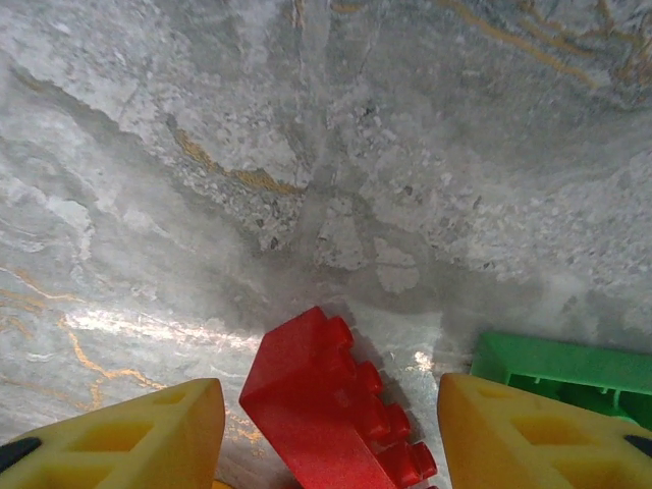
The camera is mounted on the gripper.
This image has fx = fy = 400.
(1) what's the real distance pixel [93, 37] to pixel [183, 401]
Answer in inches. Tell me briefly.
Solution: Close to 3.6 in.
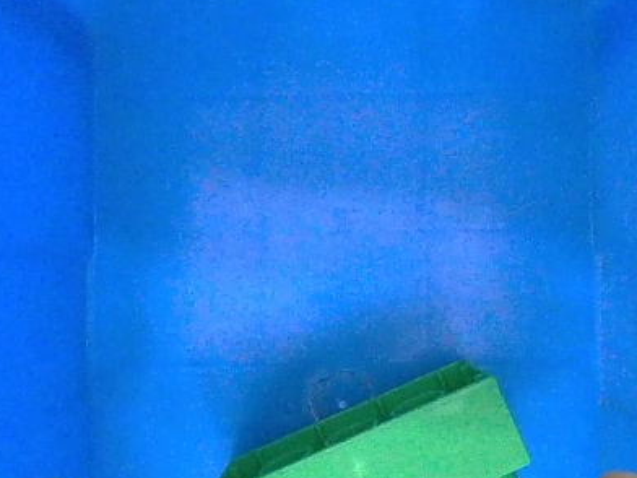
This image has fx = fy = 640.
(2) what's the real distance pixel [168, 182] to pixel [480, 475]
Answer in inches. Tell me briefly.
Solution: Close to 3.9 in.
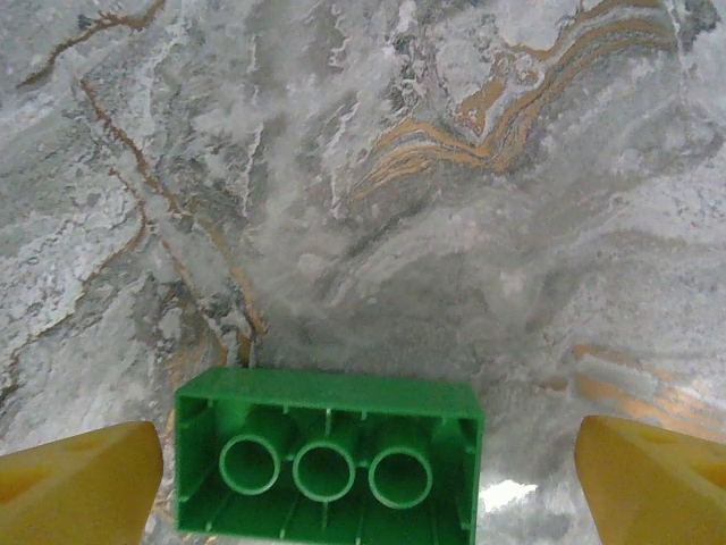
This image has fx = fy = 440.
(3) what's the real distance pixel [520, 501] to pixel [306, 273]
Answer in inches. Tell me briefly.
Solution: Close to 3.1 in.
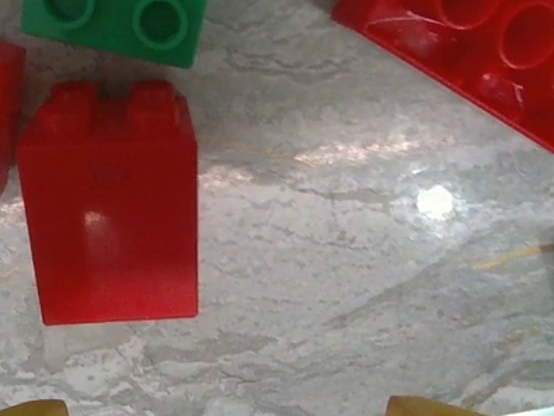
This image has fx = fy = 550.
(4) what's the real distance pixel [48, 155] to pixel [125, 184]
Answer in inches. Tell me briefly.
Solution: Close to 0.6 in.
